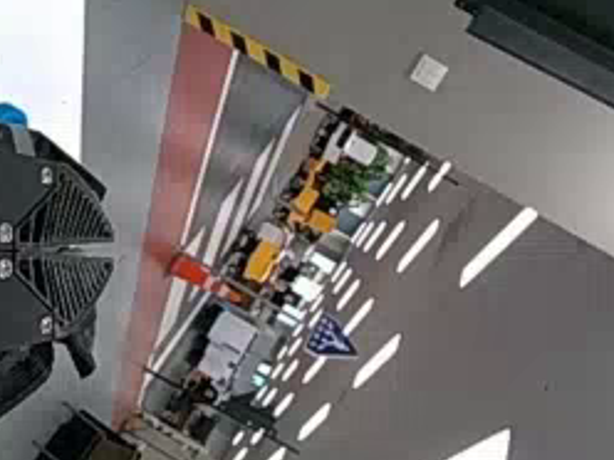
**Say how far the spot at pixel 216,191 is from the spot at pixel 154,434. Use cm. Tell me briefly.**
Looks like 383 cm.

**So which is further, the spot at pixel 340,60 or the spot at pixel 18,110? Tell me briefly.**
Farther: the spot at pixel 340,60

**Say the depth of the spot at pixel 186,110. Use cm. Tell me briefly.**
Around 341 cm.

